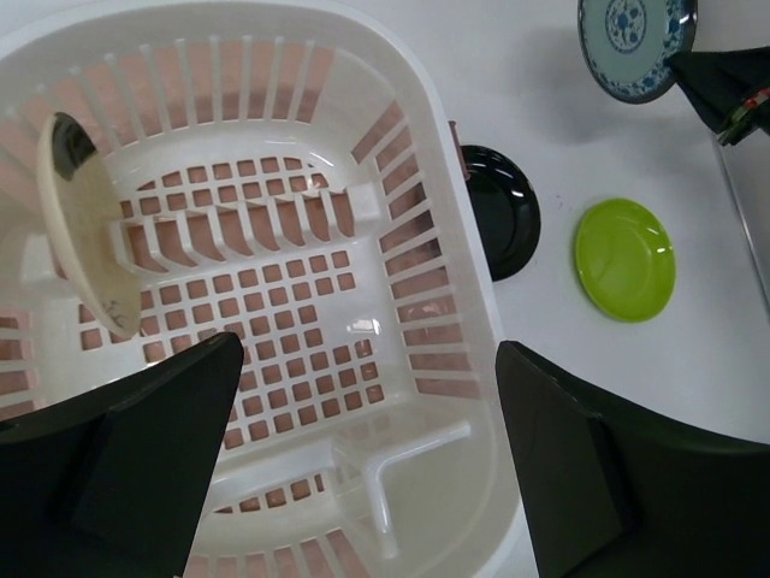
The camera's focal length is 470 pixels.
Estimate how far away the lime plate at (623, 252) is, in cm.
56.3
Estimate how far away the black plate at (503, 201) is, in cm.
51.7
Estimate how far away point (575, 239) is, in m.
0.557
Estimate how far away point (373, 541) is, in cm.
34.3
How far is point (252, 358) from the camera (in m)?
0.411
